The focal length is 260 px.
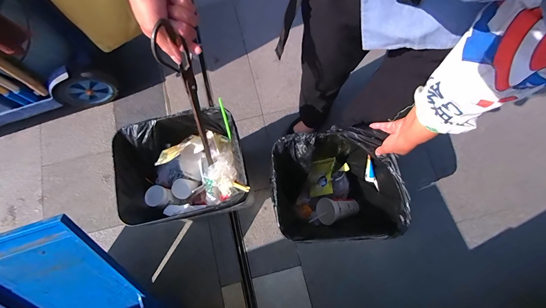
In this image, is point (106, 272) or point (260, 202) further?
point (260, 202)

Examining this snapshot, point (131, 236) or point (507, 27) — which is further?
point (131, 236)

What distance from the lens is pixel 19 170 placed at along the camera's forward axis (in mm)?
1043

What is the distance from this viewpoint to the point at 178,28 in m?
0.364

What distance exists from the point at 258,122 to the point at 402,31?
0.724 m

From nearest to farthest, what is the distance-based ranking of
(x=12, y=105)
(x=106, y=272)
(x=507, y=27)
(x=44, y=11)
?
(x=507, y=27) → (x=106, y=272) → (x=44, y=11) → (x=12, y=105)

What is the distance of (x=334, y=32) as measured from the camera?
51.5 cm

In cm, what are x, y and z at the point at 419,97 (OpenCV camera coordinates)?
(23.8, -9.1, 41.9)

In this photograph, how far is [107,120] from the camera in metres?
1.078

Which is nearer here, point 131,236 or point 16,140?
point 131,236

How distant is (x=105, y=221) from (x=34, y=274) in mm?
404

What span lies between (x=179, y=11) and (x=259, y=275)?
2.840ft

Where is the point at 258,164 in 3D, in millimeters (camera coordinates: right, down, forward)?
(-58, 43, 1020)

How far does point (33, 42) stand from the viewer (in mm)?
846

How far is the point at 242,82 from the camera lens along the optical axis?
3.702 feet

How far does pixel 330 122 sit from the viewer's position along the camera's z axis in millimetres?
985

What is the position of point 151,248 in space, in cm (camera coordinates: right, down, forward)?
(-45.6, 35.3, 96.5)

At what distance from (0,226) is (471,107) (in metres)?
1.497

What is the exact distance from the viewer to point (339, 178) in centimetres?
86.8

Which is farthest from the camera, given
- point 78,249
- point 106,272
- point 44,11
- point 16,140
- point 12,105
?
point 16,140

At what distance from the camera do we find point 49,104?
38.76 inches

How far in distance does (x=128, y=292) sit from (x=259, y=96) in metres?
0.817

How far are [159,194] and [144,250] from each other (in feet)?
1.261
